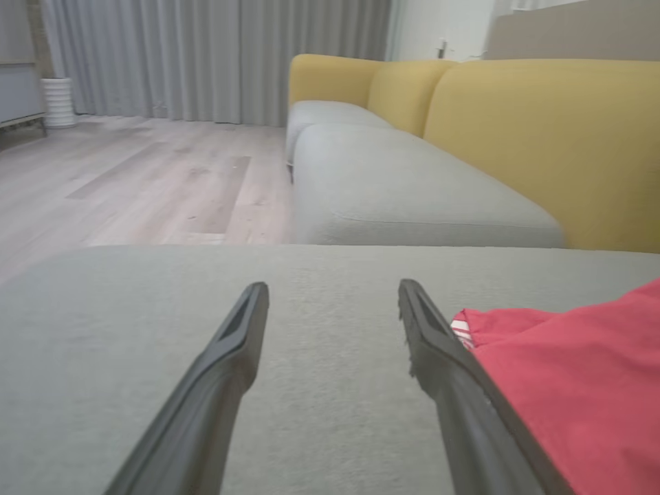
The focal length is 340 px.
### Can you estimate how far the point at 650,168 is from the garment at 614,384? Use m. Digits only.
0.62

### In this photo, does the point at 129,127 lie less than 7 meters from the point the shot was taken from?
Yes

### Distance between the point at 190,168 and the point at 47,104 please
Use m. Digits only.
1.41

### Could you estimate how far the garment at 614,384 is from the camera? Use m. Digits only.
0.21

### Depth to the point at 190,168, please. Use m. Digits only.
1.99

